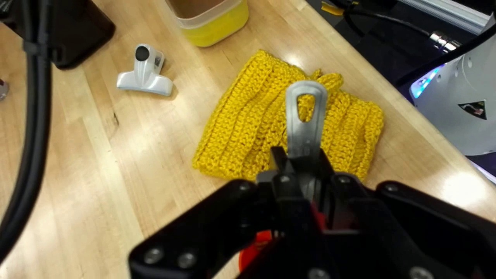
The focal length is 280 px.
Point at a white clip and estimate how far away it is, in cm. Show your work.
Position in the image: (145, 73)
Edge pixels: (143, 91), (150, 46)
Size in the image = √((150 - 143)² + (91 - 46)²) = 46 px
Actual size ≈ 6.5 cm
Distance = focal length · actual size / size in the image = 280 · 6.5 / 46 = 39.6 cm
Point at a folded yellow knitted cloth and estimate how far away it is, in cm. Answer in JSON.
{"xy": [248, 131], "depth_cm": 32.4}
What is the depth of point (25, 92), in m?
0.486
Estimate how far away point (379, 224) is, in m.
0.091
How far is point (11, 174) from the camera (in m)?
0.432
